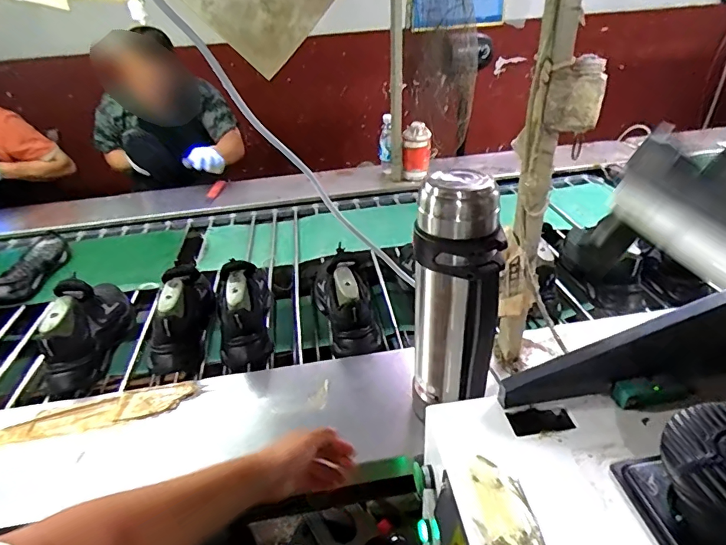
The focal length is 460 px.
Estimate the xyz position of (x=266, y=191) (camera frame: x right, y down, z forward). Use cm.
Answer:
(-31.4, -26.5, 151.5)

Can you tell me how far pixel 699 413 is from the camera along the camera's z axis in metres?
0.45

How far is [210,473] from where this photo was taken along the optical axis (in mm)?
502

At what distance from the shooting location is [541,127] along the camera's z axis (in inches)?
25.61

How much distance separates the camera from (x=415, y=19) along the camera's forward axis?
1.94 m

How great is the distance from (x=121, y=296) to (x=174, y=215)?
447 mm

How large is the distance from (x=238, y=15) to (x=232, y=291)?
50.9 cm

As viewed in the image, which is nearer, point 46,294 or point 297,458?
point 297,458

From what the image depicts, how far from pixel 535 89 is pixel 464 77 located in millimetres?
1334

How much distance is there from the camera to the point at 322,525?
126.4 cm

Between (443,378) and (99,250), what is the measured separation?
1.10m

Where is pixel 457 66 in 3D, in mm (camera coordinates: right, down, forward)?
(365, -795, 1792)

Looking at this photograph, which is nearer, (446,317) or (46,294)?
(446,317)

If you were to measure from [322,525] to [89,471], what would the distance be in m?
0.72

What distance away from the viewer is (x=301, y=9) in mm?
520

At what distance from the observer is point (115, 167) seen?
67.33 inches

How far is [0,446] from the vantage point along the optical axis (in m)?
0.76

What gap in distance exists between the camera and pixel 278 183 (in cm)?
154.2

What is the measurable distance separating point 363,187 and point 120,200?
79.7 centimetres

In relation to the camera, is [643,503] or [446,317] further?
[446,317]

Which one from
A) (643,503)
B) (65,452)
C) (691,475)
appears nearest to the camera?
(691,475)

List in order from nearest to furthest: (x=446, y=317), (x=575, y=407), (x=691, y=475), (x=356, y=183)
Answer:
1. (x=691, y=475)
2. (x=575, y=407)
3. (x=446, y=317)
4. (x=356, y=183)

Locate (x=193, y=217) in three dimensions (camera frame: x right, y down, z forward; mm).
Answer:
(-534, -174, 1462)
